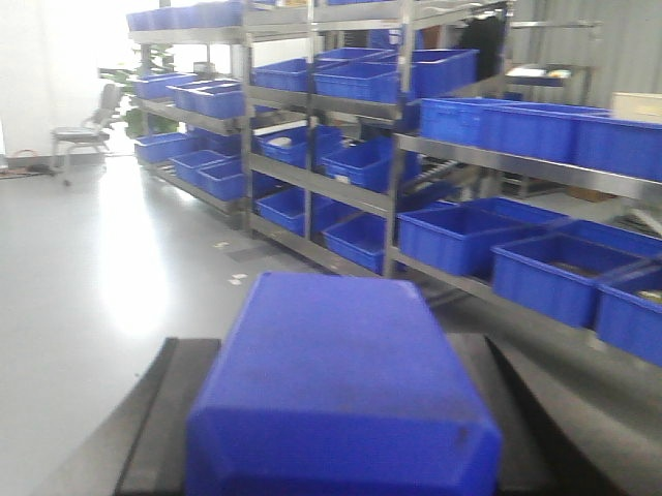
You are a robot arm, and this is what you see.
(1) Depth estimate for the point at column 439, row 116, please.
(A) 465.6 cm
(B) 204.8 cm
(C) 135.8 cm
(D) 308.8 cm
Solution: B
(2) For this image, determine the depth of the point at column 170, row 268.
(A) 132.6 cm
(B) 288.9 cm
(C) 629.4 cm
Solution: B
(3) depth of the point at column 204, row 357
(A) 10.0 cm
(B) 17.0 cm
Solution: A
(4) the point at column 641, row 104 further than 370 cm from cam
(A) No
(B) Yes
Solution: A
